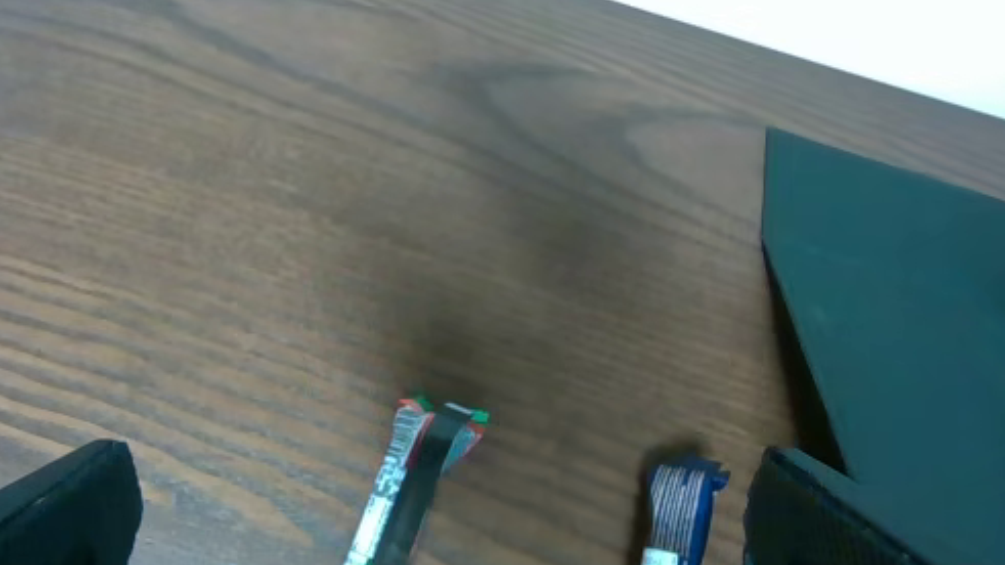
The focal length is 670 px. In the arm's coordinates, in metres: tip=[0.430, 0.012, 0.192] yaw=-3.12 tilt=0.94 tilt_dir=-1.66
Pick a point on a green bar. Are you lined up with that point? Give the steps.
Green bar: pixel (400, 514)
Where the gripper would land if lowered straight down: (363, 542)
Error right in the picture: about 0.013 m
Error up in the picture: about 0.010 m
Picture right, in the arm's axes = (cos(yaw), sin(yaw)) = (cos(-3.12), sin(-3.12)) = (-1.000, -0.022)
Picture up, in the arm's axes = (-sin(yaw), cos(yaw)) = (0.022, -1.000)
Move = error right * picture right + error up * picture up = 0.013 * (-1.000, -0.022) + 0.010 * (0.022, -1.000) = (-0.013, -0.010) m
Goal = tip + move = (0.430, 0.012) + (-0.013, -0.010) = (0.417, 0.002) m
Length of the move = sqrt((-0.013)^2 + (-0.010)^2) = 0.016 m
Lined up (within 0.02 m)? 0.016 < 0.02, so yes
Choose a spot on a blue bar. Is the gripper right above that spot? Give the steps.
Blue bar: pixel (674, 541)
Where the gripper would land if lowered straight down: (363, 542)
Error right in the picture: about 0.121 m
Error up in the picture: about 0.001 m
Picture right, in the arm's axes = (cos(yaw), sin(yaw)) = (cos(-3.12), sin(-3.12)) = (-1.000, -0.022)
Picture up, in the arm's axes = (-sin(yaw), cos(yaw)) = (0.022, -1.000)
Move = error right * picture right + error up * picture up = 0.121 * (-1.000, -0.022) + 0.001 * (0.022, -1.000) = (-0.121, -0.004) m
Goal = tip + move = (0.430, 0.012) + (-0.121, -0.004) = (0.309, 0.008) m
Length of the move = sqrt((-0.121)^2 + (-0.004)^2) = 0.121 m
Lined up (within 0.02 m)? 0.121 >= 0.02, so no
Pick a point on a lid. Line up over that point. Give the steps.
Lid: pixel (948, 326)
Where the gripper would land if lowered straight down: (363, 542)
Error right in the picture: about 0.301 m
Error up in the picture: about 0.108 m
Picture right, in the arm's axes = (cos(yaw), sin(yaw)) = (cos(-3.12), sin(-3.12)) = (-1.000, -0.022)
Picture up, in the arm's axes = (-sin(yaw), cos(yaw)) = (0.022, -1.000)
Move = error right * picture right + error up * picture up = 0.301 * (-1.000, -0.022) + 0.108 * (0.022, -1.000) = (-0.299, -0.115) m
Goal = tip + move = (0.430, 0.012) + (-0.299, -0.115) = (0.131, -0.103) m
Length of the move = sqrt((-0.299)^2 + (-0.115)^2) = 0.320 m
Already lined up (within 0.02 m)? 0.320 >= 0.02, so no
